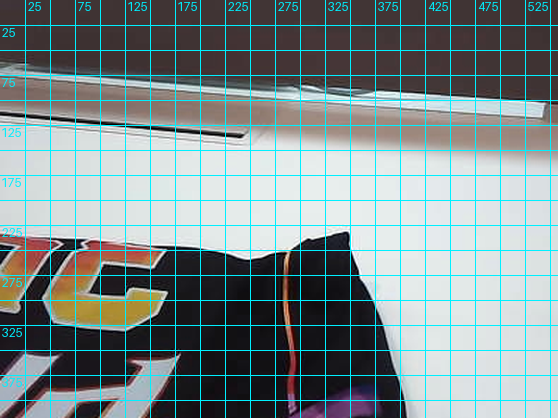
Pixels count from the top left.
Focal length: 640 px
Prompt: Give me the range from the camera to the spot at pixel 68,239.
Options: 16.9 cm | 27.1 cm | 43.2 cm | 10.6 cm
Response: 43.2 cm

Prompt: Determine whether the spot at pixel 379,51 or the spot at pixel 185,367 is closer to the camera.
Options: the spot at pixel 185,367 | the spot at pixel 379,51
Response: the spot at pixel 185,367

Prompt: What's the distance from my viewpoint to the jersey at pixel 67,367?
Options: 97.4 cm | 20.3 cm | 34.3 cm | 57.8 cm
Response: 34.3 cm

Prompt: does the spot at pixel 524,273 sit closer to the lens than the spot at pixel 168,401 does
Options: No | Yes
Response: No

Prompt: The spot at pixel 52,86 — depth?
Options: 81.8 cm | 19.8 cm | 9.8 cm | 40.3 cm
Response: 81.8 cm

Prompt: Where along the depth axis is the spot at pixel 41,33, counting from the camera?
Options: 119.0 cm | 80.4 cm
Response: 80.4 cm

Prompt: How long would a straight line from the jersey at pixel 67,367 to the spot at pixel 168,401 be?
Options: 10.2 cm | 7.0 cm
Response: 7.0 cm

